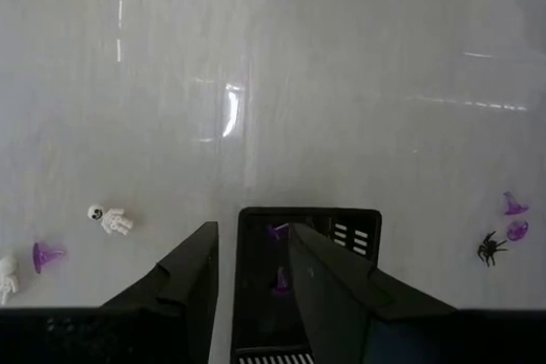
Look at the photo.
- Which side of the small purple trinket near (519, 227) do I put my fingers on to slide it farther from the gripper, right or left, in the camera view?
= left
- Which gripper side, left or right, should face the small purple trinket near (519, 227) for a sideways push, as the camera sees it?
= right
